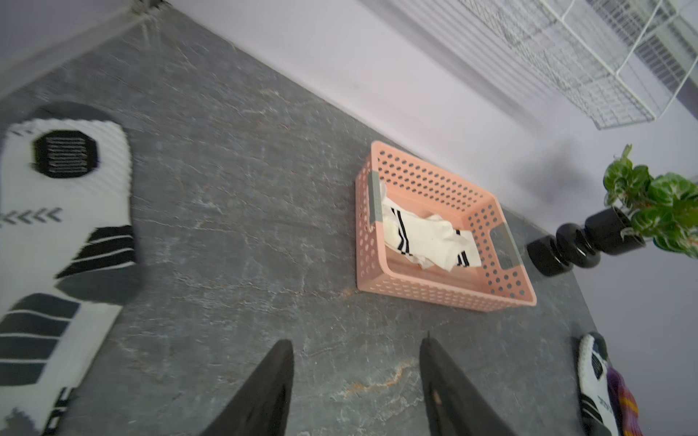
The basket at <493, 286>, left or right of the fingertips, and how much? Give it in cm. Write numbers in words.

right twenty-six centimetres

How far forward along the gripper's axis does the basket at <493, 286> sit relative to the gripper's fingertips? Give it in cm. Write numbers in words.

twenty-eight centimetres

